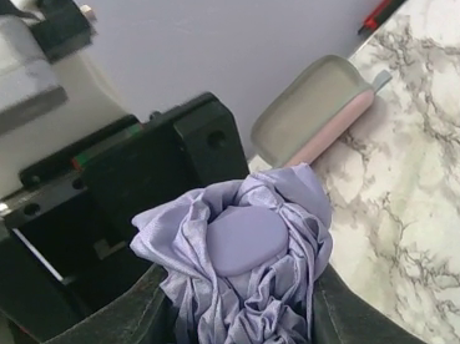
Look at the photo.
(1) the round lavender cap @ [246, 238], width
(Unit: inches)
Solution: ~0.7 inches
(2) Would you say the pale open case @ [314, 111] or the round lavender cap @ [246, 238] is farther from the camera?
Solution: the pale open case
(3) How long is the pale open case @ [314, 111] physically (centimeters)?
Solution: ~18.1 centimeters
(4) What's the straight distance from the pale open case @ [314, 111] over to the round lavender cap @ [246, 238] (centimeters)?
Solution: ~60.3 centimeters
